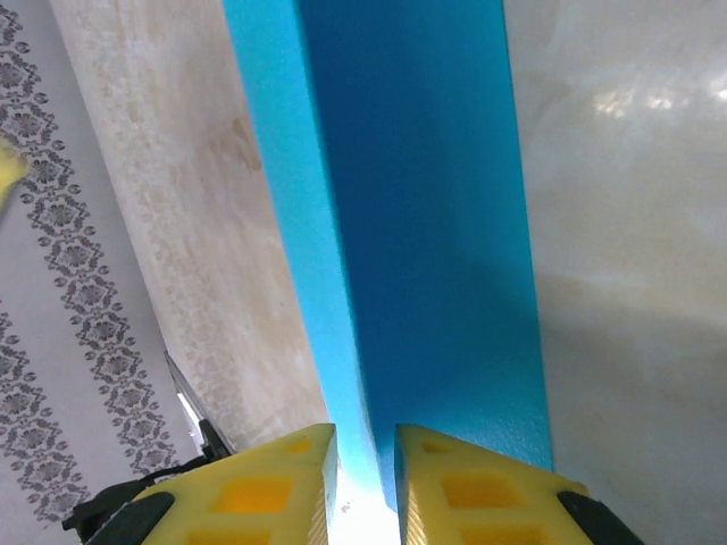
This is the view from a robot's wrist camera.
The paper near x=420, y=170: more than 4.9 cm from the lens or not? yes
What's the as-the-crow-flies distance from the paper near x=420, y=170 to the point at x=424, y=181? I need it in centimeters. about 0.2 cm
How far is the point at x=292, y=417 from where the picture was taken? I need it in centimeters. about 23.3 cm
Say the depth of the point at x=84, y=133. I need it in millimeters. about 596 mm
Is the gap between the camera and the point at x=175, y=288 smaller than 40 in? yes
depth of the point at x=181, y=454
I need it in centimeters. about 76.1 cm
